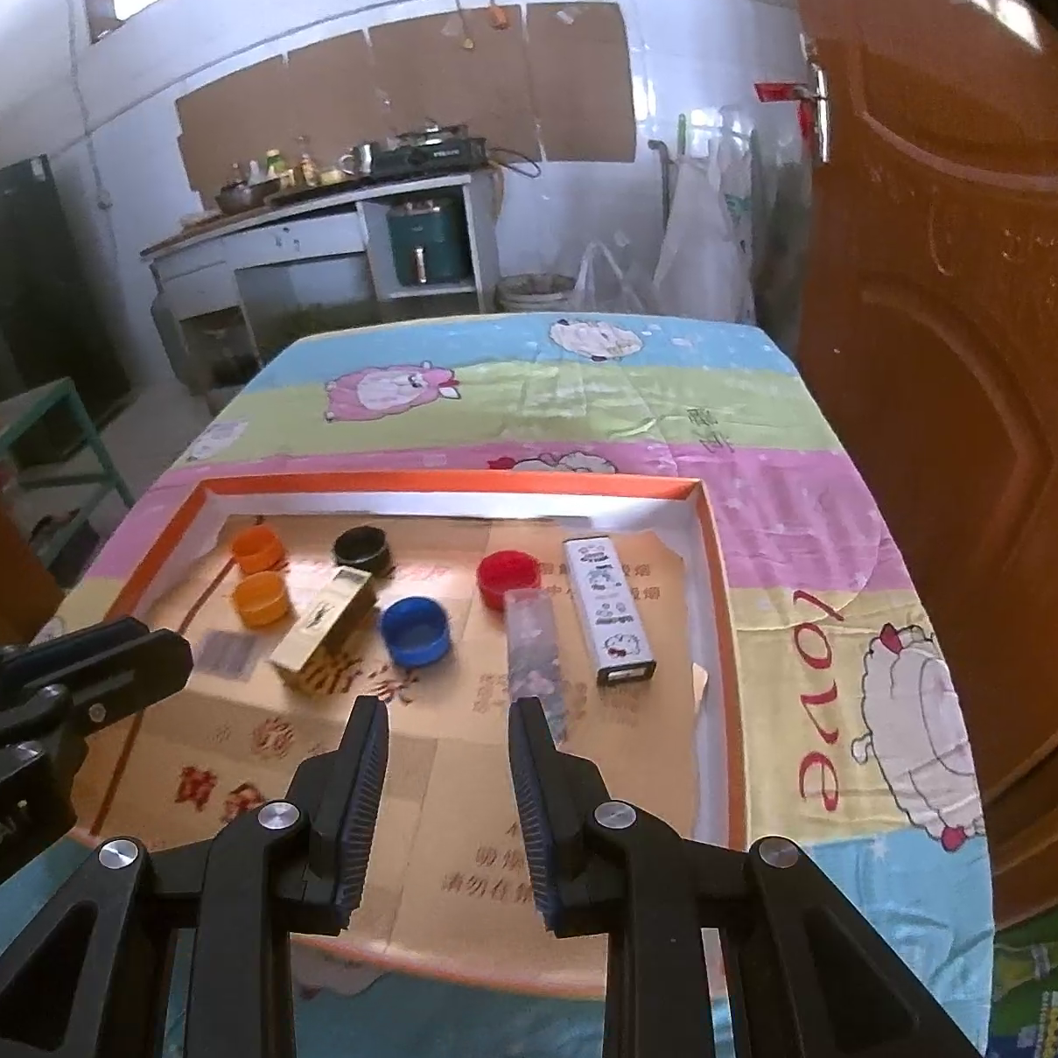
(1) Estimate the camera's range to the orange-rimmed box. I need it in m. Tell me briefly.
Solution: About 0.162m from the camera.
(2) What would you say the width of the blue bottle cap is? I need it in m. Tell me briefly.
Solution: Around 0.029m, I'd say.
